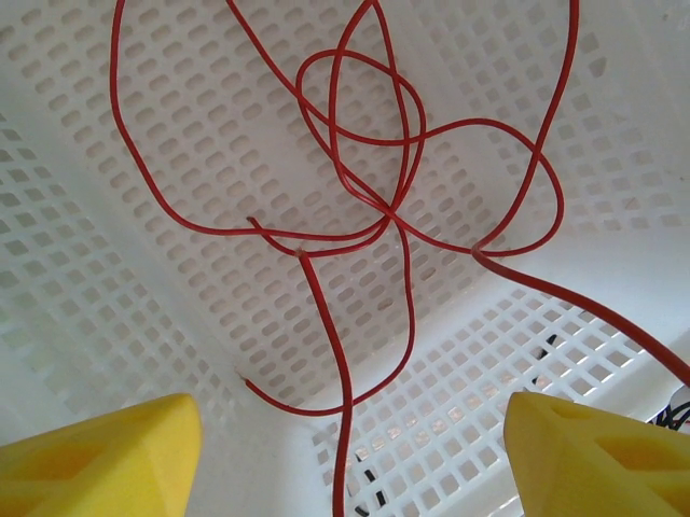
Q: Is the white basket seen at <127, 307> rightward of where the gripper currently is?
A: No.
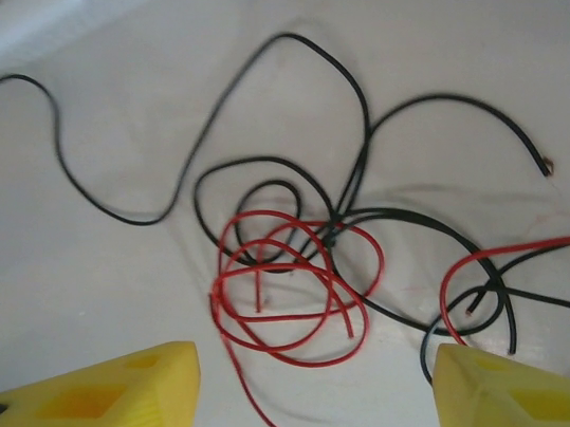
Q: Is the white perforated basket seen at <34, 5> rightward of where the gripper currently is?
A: No.
